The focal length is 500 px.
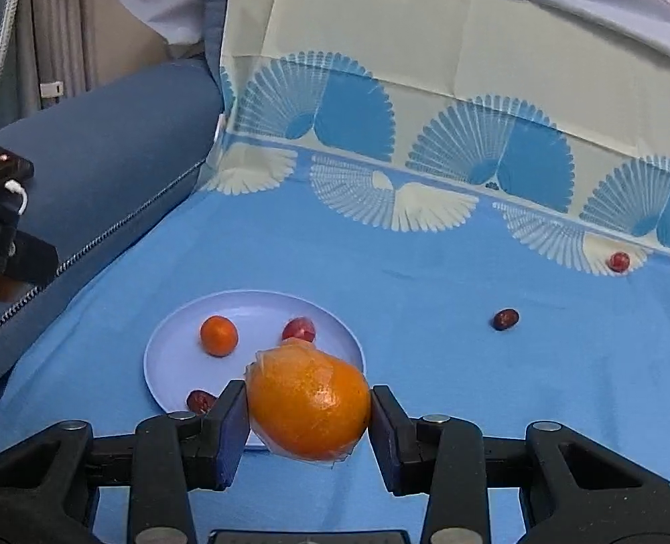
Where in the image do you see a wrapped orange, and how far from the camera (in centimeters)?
[308,409], 12.5 centimeters

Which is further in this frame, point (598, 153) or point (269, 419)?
point (598, 153)

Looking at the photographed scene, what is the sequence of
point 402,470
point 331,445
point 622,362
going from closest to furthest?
point 402,470
point 331,445
point 622,362

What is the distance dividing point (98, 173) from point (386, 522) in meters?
0.467

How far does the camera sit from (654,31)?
59.8 centimetres

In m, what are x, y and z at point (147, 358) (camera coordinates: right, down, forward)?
(-0.164, 0.076, 0.413)

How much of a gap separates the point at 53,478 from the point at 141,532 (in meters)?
0.023

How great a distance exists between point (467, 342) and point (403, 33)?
48.6cm

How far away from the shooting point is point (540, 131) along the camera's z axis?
72.1 cm

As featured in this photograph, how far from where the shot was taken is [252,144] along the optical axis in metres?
0.808

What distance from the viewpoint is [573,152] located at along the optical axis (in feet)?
2.359

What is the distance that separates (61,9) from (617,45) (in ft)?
3.620

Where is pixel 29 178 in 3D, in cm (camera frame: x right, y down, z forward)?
(-30.1, -9.4, 42.5)

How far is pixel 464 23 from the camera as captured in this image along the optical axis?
686 mm

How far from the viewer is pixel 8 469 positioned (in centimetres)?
7.1

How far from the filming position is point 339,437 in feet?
0.413

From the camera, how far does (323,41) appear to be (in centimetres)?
74.0

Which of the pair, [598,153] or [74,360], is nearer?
[74,360]
